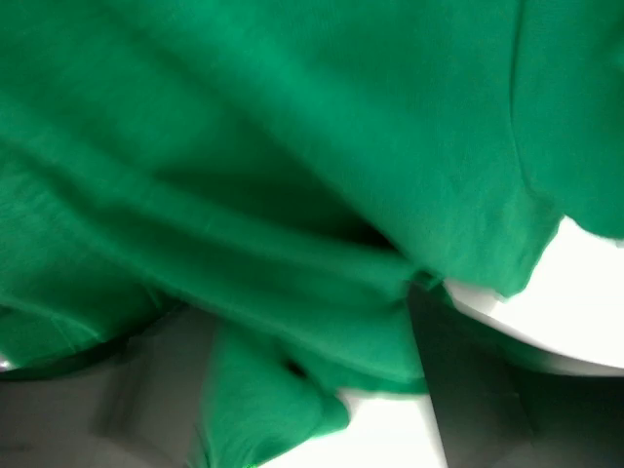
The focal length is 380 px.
what's the real distance the point at [115, 416] to the point at [214, 335]
A. 10.3 cm B. 5.8 cm
B. 5.8 cm
please estimate depth for the point at [214, 335]
A. 12.2 cm B. 6.2 cm C. 8.7 cm
A. 12.2 cm
Of the two, the point at [193, 314] and the point at [105, 418], which is closest to the camera?
A. the point at [193, 314] B. the point at [105, 418]
B. the point at [105, 418]
distance camera the point at [214, 364]
A. 12.4 cm B. 6.4 cm
A. 12.4 cm
How far does the camera sit from the point at [468, 336]?
A. 15.5 cm B. 8.8 cm C. 5.0 cm D. 2.8 cm
B. 8.8 cm
Is the point at [115, 416] at less than 10 cm from the camera?
A. Yes B. No
A. Yes
Checking: how far is the point at [409, 275] from my camera right now?
A. 14.2 cm B. 28.1 cm C. 55.5 cm
A. 14.2 cm
